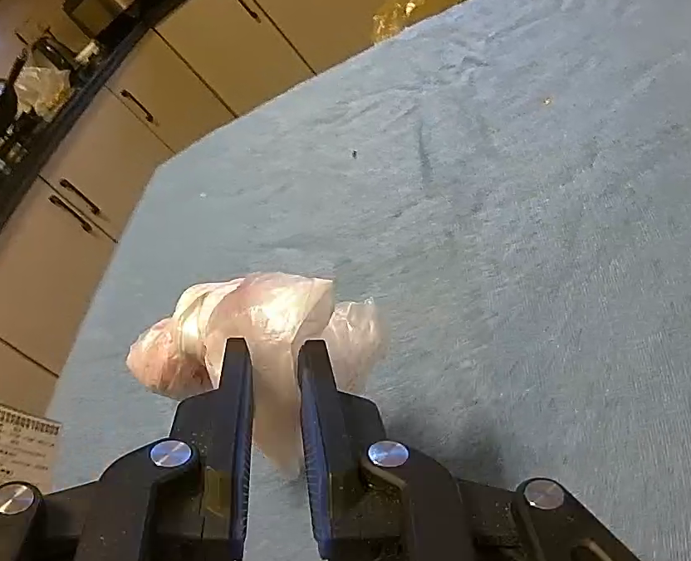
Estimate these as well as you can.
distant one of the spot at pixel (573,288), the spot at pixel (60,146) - The spot at pixel (60,146)
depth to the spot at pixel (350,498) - 7.4 cm
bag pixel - (252,321)
